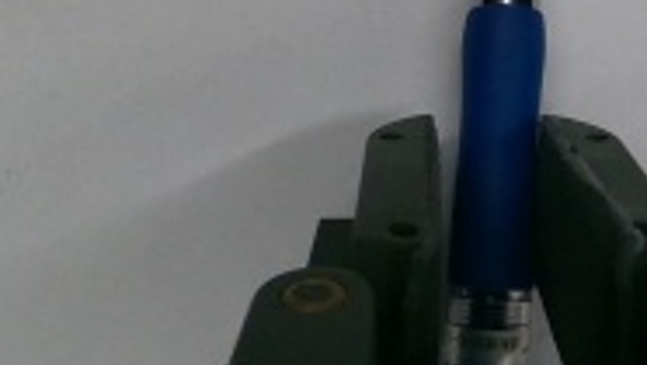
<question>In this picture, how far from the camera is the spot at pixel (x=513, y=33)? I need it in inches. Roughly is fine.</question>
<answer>4</answer>
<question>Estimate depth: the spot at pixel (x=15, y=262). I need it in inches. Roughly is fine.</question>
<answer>5</answer>
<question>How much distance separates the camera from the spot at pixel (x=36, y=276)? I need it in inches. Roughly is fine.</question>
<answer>5</answer>
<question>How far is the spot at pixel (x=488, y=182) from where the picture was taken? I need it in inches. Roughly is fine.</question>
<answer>4</answer>
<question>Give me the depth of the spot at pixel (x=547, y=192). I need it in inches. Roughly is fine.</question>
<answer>3</answer>
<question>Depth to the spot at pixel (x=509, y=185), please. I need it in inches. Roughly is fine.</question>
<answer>4</answer>
